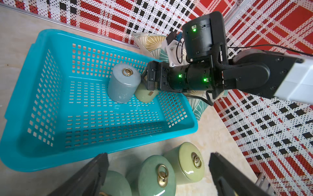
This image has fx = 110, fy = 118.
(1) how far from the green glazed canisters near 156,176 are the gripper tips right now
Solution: The gap is 129 mm.
